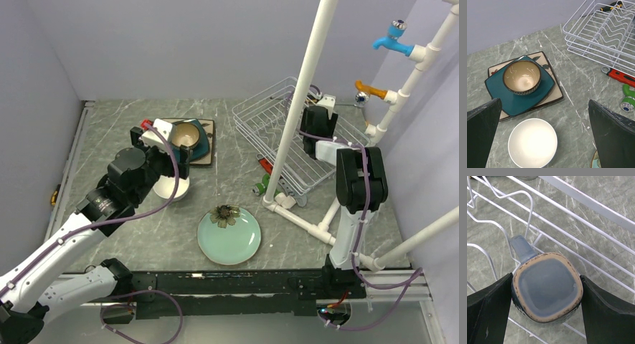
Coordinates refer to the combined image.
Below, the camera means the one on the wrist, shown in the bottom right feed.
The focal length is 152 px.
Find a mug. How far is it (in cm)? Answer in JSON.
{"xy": [547, 287], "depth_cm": 11.1}
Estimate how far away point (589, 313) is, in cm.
10.6
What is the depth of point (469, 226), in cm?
22.4
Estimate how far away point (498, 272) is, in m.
0.212
